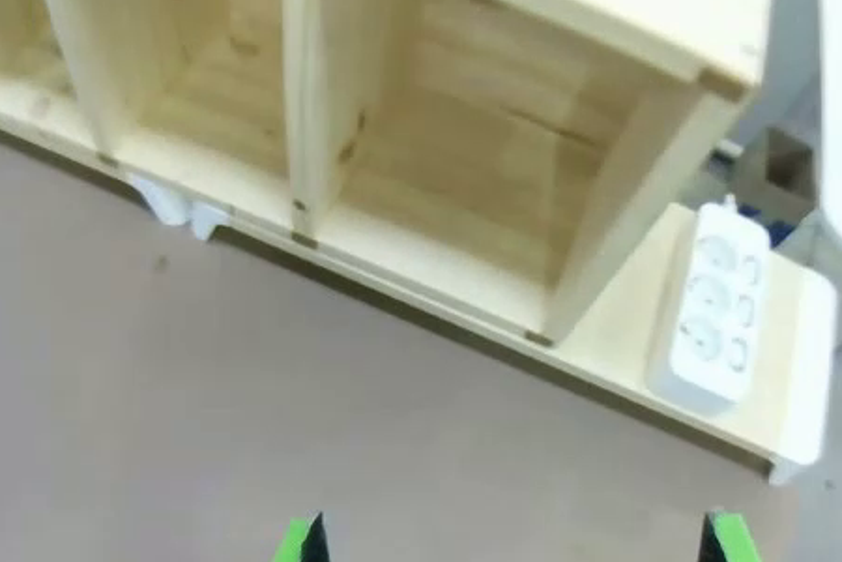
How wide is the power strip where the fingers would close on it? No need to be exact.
Approx. 84 mm
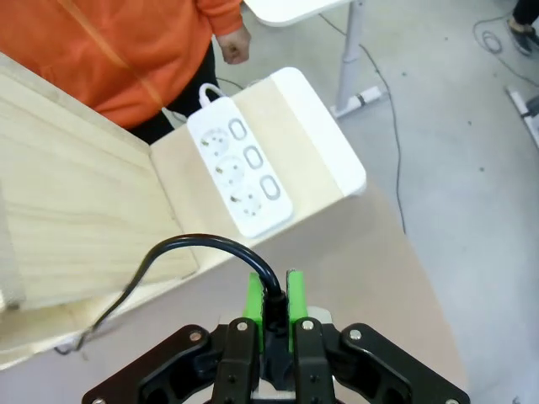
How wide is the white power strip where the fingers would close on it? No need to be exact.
Approx. 67 mm
